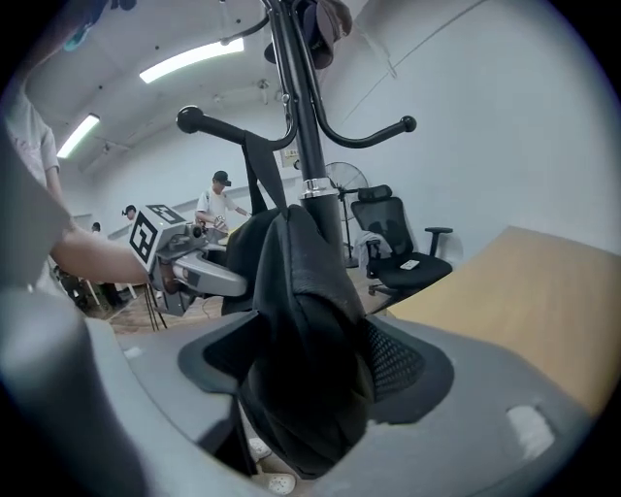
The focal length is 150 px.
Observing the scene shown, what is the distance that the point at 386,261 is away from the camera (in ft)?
3.450

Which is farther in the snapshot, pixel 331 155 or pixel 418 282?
pixel 331 155

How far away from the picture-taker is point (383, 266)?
98.9cm

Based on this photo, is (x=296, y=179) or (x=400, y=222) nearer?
(x=400, y=222)

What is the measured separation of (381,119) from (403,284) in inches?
58.61

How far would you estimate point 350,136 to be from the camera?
5.386 ft

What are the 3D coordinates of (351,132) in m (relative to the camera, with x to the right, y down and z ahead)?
(0.516, -1.435, 1.593)

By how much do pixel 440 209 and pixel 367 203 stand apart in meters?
0.608

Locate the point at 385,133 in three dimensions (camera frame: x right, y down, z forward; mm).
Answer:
(88, -132, 140)

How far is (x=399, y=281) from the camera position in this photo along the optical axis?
2.534 ft

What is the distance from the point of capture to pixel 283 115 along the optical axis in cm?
205.1

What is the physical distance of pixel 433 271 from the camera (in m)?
0.760

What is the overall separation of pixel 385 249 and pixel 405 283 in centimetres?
22.8

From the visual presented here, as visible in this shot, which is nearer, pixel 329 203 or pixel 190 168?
pixel 329 203

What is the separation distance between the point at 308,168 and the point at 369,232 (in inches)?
31.66

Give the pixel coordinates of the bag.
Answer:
[302, 331]

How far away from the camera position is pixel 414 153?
92.2 centimetres

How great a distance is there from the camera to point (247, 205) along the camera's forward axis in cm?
240.7
